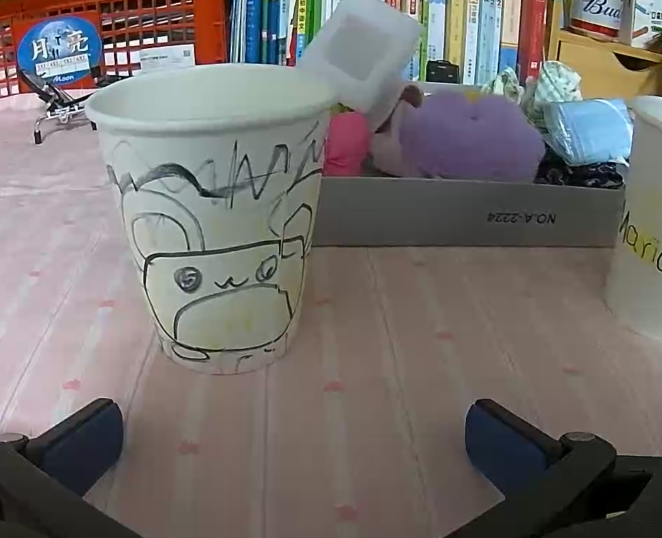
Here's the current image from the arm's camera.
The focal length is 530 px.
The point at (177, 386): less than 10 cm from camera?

No

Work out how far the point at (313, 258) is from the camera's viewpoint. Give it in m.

0.235 m

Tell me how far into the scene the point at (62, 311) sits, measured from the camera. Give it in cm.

19.3 cm

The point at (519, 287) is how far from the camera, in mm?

222 mm

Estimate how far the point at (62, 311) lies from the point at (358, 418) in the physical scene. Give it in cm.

12.5 cm

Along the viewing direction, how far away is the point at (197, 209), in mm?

133 mm

